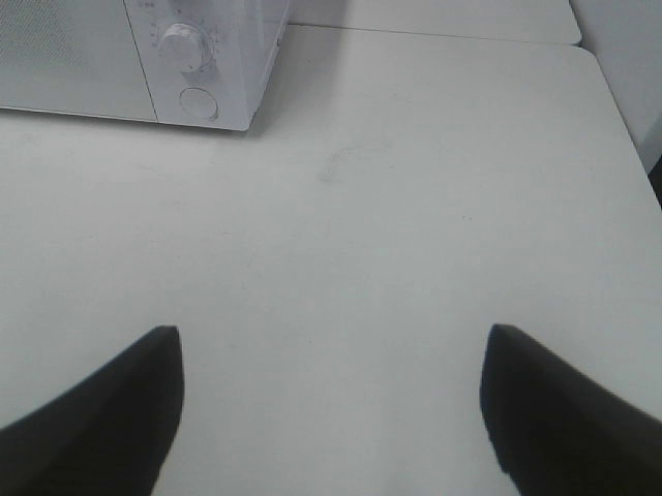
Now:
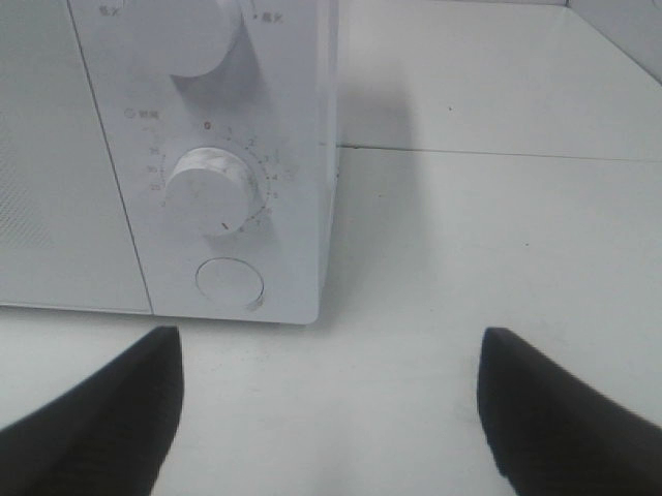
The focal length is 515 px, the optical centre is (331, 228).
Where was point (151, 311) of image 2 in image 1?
[157, 120]
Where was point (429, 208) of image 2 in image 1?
[341, 70]
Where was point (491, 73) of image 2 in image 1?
out of view
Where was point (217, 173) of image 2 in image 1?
[185, 37]
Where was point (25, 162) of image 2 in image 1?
[86, 28]
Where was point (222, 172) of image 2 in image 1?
[187, 37]
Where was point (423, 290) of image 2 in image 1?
[320, 119]
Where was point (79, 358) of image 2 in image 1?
[118, 143]
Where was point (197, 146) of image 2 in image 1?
[174, 22]
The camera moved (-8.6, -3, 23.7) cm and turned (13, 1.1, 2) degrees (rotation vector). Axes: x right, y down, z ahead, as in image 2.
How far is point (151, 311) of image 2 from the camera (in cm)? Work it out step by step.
In image 1: (157, 120)
Lens distortion: small
Without the rotation = (157, 120) rotated by (-13, -1.1, -2) degrees = (148, 244)
Disparity in y = 244 - 311 = -67 px
Pixels from centre = 244 - 228 = 16 px
Depth = (focal length * move down - pixels from centre * move ahead) / disparity = (515 * (-3) - 16 * 23.7) / (-67) = (-1545 - 379.2) / (-67) = -1924.2 / (-67) = 28.7 cm
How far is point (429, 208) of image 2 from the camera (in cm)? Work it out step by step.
In image 1: (341, 70)
Lens distortion: small
Without the rotation = (341, 70) rotated by (-13, -1.1, -2) degrees = (328, 191)
Disparity in x = 328 - 429 = -101 px
Pixels from centre = 328 - 331 = -3 px
Depth = (focal length * move right - pixels from centre * move ahead) / disparity = (515 * (-8.6) - (-3) * 23.7) / (-101) = (-4429 - (-71.1)) / (-101) = -4357.9 / (-101) = 43.1 cm
